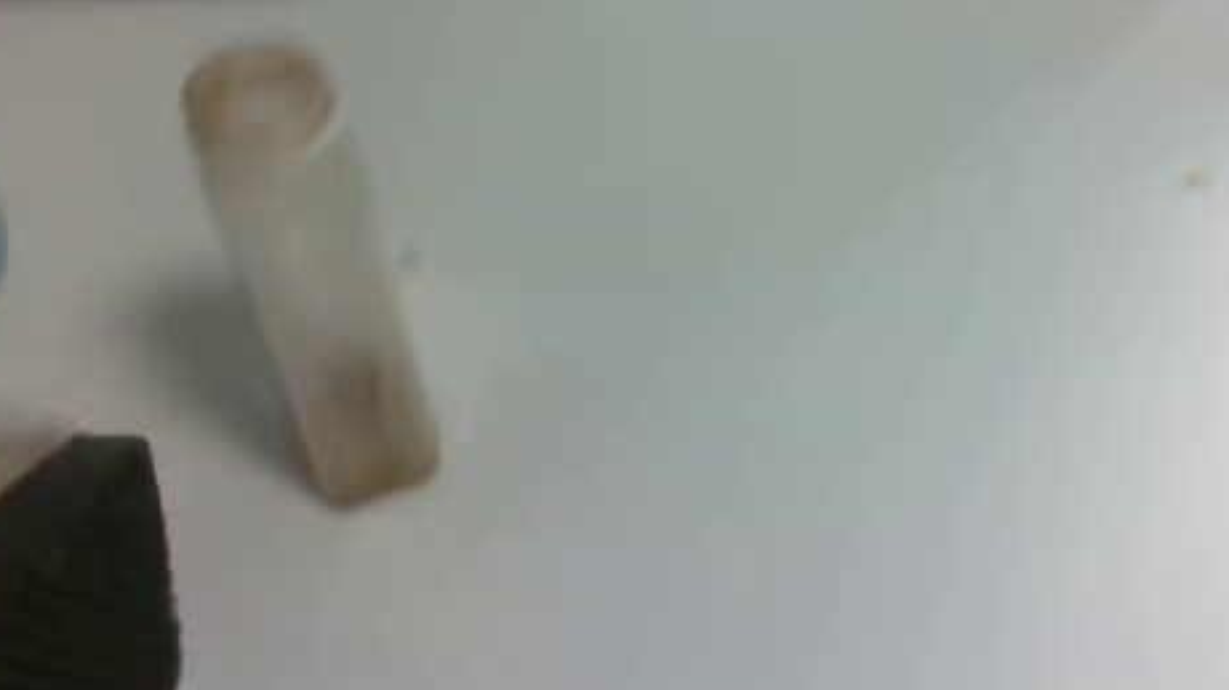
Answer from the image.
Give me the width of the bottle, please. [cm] 3.9cm.
